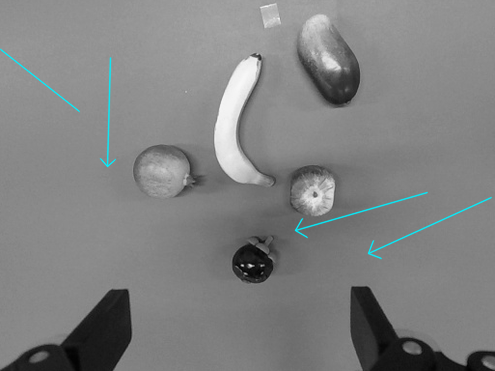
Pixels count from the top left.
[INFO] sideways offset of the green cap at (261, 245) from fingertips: Right 0.3 cm.
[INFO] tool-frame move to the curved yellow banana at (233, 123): Left 3.5 cm / up 7.5 cm / forward 36.1 cm.
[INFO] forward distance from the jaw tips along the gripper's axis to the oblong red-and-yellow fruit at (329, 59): 32.3 cm.
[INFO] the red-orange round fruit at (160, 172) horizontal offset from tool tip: Left 13.3 cm.
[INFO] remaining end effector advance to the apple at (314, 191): 33.6 cm.
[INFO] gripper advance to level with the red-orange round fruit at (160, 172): 34.3 cm.
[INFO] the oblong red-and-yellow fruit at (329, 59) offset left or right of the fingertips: Right 8.9 cm.
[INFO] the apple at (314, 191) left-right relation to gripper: Right.
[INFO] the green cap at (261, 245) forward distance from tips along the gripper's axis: 38.3 cm.
